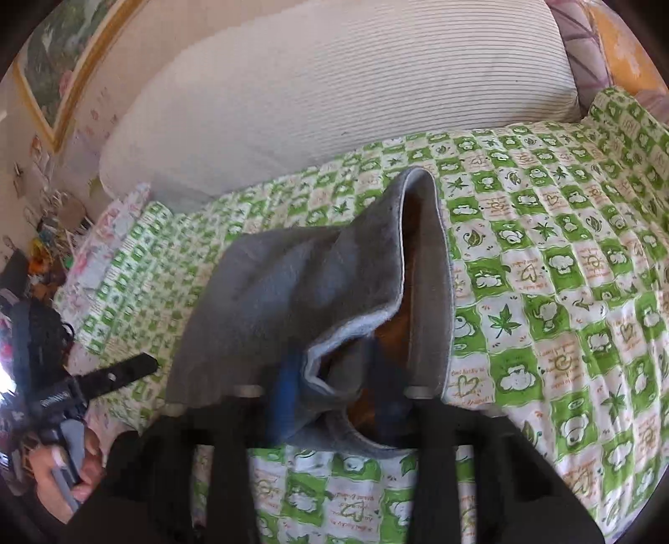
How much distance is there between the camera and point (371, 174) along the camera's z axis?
0.427 m

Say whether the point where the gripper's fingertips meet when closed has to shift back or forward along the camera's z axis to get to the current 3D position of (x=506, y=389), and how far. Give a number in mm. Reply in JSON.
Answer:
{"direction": "forward", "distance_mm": 42}

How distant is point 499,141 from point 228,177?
0.652 m

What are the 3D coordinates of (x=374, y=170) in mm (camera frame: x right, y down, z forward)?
(73, -192, 432)

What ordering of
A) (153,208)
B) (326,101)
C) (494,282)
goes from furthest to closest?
(153,208) > (326,101) > (494,282)

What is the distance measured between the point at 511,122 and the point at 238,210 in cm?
63.9

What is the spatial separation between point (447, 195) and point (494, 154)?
143mm

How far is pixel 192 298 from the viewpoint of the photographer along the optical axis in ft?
1.456

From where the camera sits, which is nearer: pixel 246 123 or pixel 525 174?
pixel 525 174

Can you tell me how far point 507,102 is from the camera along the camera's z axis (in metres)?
0.348

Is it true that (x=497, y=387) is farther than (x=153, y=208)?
No

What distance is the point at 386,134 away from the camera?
48.5cm

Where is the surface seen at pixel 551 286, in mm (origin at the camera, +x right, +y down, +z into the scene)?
(232, 10, 202)

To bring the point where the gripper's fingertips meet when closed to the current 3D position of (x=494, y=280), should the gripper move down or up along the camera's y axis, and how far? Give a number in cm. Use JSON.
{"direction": "up", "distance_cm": 3.3}

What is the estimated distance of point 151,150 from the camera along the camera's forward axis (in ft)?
1.822

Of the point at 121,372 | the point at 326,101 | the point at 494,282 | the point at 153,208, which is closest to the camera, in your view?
the point at 121,372

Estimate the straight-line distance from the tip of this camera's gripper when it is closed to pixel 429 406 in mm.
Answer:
63

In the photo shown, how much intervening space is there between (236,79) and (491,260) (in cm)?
59.0

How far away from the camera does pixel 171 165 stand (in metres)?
0.597

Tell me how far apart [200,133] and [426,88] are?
1.791 ft

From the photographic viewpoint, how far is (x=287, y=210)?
458 millimetres

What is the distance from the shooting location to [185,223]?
0.638m

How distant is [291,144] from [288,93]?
126mm

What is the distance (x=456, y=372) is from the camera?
205 millimetres

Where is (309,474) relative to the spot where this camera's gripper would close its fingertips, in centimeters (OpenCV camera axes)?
(-2.3, 14.6, 5.8)

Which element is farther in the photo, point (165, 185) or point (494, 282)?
point (165, 185)

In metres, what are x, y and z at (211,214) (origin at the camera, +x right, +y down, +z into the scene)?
(-0.314, -0.161, 0.598)
